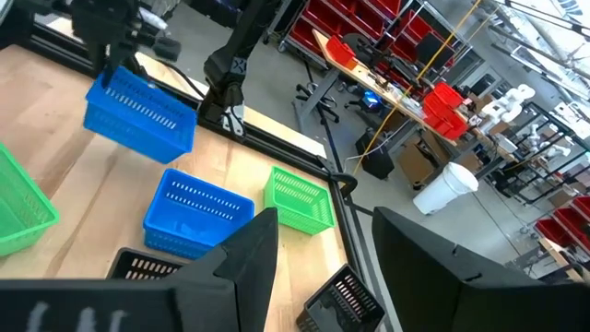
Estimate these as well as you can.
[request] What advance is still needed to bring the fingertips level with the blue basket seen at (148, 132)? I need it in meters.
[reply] 0.295 meters.
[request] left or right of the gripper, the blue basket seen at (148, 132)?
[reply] Left.
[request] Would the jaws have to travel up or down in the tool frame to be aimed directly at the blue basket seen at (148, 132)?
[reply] Down.
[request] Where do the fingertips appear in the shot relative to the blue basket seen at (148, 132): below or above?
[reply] Below.
